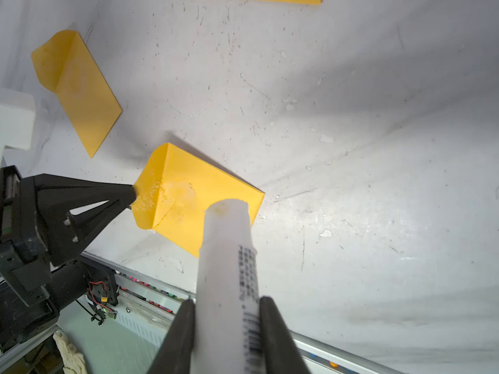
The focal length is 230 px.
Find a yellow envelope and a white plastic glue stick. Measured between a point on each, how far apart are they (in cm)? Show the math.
Yellow envelope: pixel (69, 74), depth ≈ 31.9 cm
White plastic glue stick: pixel (227, 356), depth ≈ 6.6 cm
Offset across the image ≈ 28.2 cm
Depth offset = 31.9 − 6.6 = 25.3 cm
Distance = √(offset across the image² + depth offset²) = √(28.2² + 25.3²) = 37.9 cm
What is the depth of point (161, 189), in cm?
24.9
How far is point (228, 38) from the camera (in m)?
0.192
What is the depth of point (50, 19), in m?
0.309
